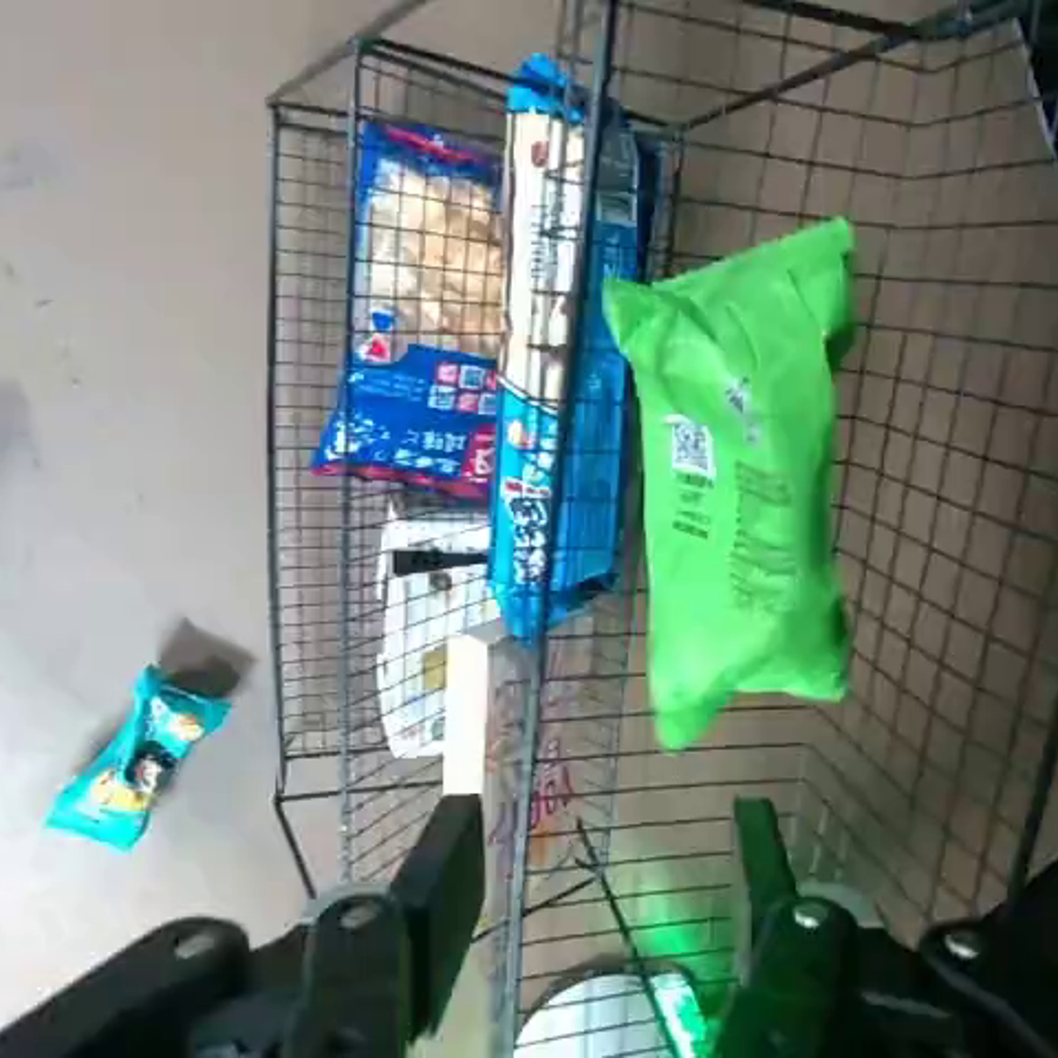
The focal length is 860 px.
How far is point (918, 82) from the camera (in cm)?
58.6
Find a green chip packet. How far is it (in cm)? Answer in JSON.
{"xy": [735, 342], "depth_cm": 18.1}
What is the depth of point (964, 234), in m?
0.634
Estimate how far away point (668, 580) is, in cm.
22.2
